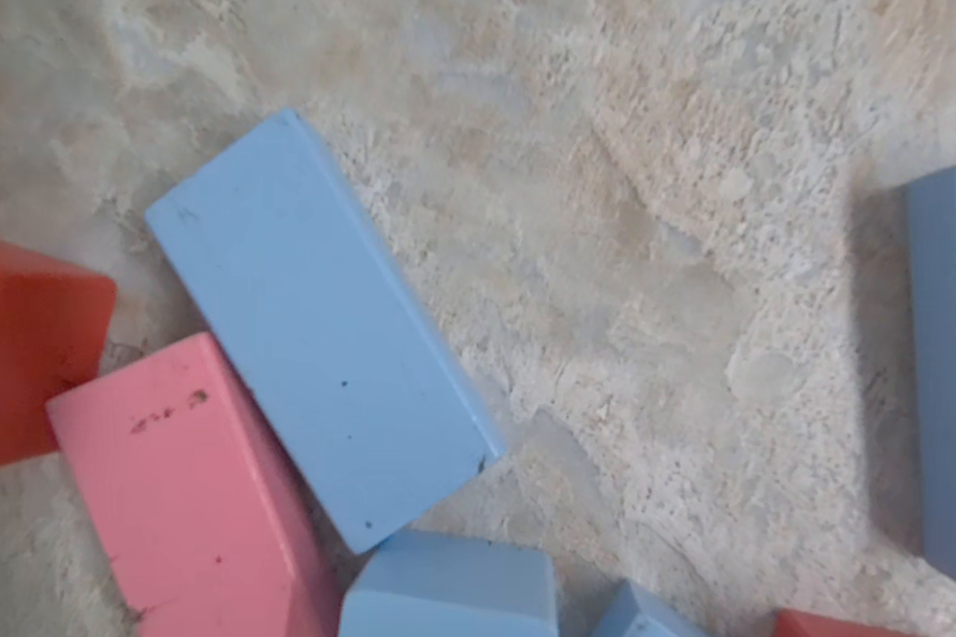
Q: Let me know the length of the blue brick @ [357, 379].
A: About 5.8cm
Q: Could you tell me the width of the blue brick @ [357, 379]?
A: About 2.8cm
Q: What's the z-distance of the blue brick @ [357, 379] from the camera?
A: About 10.9cm
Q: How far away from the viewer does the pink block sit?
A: About 11.0cm
